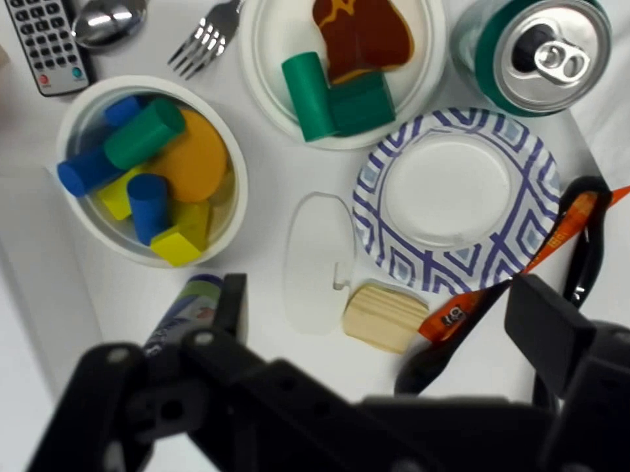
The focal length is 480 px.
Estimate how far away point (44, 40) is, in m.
0.371
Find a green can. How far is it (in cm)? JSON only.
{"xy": [531, 46], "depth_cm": 23.7}
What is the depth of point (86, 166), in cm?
36.3
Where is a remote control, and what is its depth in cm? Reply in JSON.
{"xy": [70, 76], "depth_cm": 38.2}
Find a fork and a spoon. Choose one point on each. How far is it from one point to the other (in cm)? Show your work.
Fork: at (205, 44), depth ≈ 37.1 cm
Spoon: at (111, 18), depth ≈ 35.6 cm
Difference across the image ≈ 6.8 cm
Depth difference = 37.1 − 35.6 = 1.5 cm
Total distance = √(difference across the image² + depth difference²) = √(6.8² + 1.5²) = 7.0 cm
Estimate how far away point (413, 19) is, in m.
0.327
